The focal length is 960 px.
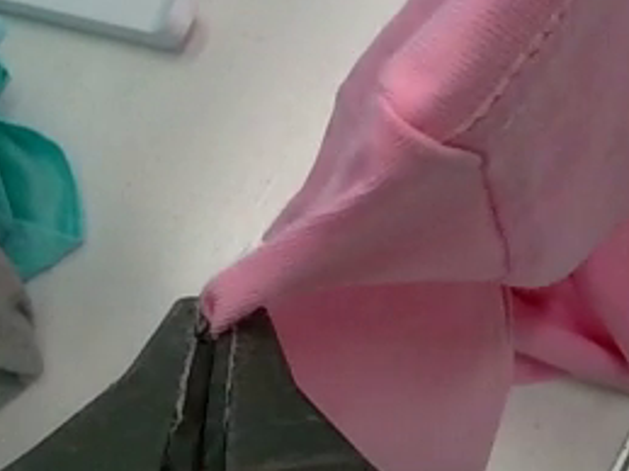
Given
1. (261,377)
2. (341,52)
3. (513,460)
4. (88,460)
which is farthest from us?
(341,52)

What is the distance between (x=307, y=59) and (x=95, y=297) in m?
0.182

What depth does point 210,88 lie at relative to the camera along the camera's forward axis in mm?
557

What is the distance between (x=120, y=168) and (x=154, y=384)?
453mm

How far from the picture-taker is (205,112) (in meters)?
0.551

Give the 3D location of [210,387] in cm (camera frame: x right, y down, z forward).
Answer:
(-1.2, 1.7, 10.8)

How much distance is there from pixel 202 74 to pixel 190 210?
89mm

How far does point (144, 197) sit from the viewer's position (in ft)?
1.753

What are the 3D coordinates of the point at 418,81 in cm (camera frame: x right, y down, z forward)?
(1.2, -1.8, 11.2)

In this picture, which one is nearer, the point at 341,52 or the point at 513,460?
the point at 513,460

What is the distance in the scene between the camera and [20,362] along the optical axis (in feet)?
1.584

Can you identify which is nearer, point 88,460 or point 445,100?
point 88,460

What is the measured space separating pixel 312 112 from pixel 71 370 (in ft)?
0.635

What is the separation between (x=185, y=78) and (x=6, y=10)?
0.456 feet

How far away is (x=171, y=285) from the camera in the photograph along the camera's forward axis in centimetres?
51.0

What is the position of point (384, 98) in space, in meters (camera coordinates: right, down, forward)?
(0.008, -0.016, 0.113)

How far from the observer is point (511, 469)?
445 millimetres

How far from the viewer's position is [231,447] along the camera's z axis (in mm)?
88

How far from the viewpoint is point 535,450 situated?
446 mm

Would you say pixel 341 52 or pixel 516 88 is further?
pixel 341 52

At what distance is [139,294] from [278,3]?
0.197 m

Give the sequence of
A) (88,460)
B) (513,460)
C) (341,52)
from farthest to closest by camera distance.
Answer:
(341,52) > (513,460) > (88,460)

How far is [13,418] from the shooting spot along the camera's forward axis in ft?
1.618
